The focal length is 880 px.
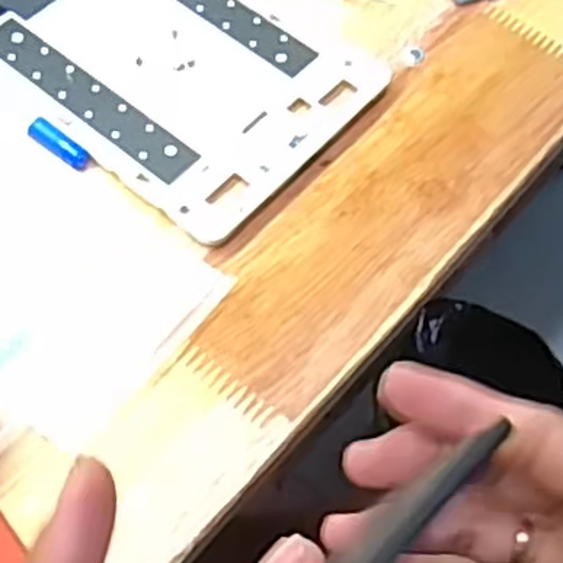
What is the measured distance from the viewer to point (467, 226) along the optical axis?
1.205ft

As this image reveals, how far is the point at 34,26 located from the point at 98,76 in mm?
42

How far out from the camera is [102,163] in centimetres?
36.2

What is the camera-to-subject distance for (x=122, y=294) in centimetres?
33.8

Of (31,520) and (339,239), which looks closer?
(31,520)

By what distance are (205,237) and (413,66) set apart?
5.22 inches

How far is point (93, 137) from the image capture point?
0.37 meters

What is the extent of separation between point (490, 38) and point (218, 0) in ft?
0.42

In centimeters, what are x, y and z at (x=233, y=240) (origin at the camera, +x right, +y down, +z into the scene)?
(-1.9, -1.6, 35.2)

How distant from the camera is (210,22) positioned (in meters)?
0.40

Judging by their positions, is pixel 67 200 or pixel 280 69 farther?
pixel 280 69

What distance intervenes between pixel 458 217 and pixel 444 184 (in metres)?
0.02

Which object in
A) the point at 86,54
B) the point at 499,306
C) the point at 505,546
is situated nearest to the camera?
the point at 505,546

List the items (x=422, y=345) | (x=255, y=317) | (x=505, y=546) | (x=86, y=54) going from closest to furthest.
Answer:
(x=505, y=546)
(x=255, y=317)
(x=86, y=54)
(x=422, y=345)

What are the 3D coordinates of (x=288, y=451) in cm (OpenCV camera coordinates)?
(0.2, 6.1, 31.5)

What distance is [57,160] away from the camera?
360mm

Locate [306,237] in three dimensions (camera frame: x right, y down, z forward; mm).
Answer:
(10, -18, 358)

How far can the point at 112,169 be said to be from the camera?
361 millimetres

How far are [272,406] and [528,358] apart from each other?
629 millimetres

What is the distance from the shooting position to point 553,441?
0.804 ft

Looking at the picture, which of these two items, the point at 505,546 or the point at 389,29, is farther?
the point at 389,29

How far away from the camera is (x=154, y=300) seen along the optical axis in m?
0.34
